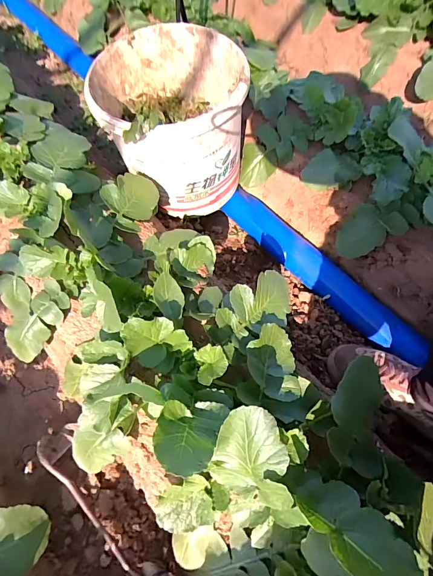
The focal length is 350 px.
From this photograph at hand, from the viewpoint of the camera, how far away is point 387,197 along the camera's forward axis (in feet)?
1.941

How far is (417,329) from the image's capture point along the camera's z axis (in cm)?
63.9

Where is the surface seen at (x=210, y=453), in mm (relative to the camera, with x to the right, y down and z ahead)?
(-6, 164, 342)

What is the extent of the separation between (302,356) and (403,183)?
351mm

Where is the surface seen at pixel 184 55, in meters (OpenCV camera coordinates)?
(-0.059, -0.431, 0.639)

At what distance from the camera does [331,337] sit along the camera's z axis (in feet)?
2.052

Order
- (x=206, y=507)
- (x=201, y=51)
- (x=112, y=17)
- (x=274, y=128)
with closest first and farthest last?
(x=206, y=507) < (x=201, y=51) < (x=274, y=128) < (x=112, y=17)

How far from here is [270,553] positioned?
0.391m

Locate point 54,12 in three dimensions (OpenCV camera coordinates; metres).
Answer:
(-0.477, -0.811, 1.014)

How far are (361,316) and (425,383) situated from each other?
18.2 cm

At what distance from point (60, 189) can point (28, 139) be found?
0.260 m

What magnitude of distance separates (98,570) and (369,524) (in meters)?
0.405

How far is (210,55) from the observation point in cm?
61.5

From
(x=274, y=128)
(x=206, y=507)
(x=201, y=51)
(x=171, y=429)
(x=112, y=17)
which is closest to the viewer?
(x=171, y=429)

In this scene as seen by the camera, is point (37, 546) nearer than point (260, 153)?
Yes

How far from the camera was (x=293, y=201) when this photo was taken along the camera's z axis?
2.385ft

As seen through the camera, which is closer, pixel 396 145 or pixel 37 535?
pixel 37 535

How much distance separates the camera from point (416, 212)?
60.6 cm

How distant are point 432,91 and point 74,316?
89.8 cm

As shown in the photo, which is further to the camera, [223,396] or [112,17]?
[112,17]

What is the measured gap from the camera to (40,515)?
0.453 m

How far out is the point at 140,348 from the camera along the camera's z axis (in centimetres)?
44.2

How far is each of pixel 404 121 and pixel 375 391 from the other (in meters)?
0.499
